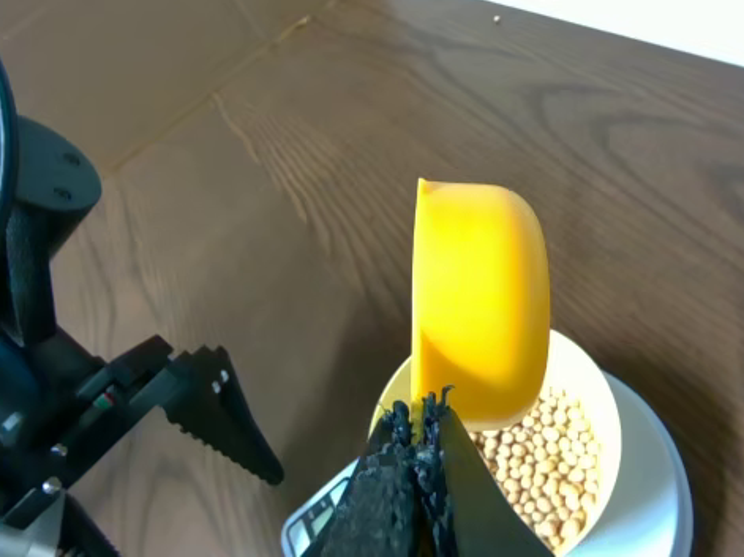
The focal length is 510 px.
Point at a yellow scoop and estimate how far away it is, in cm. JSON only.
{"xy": [479, 275], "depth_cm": 10.9}
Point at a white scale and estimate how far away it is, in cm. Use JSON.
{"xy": [645, 526], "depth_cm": 22.4}
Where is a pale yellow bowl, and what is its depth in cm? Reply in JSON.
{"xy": [574, 374], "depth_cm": 24.1}
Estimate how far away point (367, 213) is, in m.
0.490
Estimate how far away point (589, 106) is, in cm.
45.0
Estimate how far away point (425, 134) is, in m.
0.525
